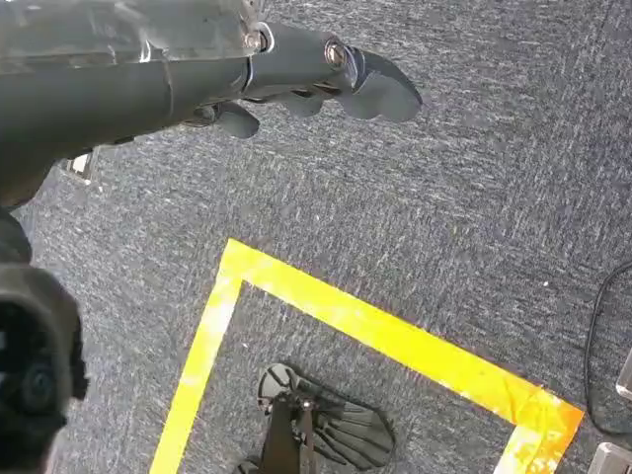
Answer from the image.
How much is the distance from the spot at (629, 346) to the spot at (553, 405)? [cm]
That's roughly 10.3 cm.
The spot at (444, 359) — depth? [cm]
The depth is 53.2 cm.
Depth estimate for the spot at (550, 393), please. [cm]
48.3 cm, roughly.
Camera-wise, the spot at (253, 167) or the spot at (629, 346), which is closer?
Pretty sure it's the spot at (629, 346).
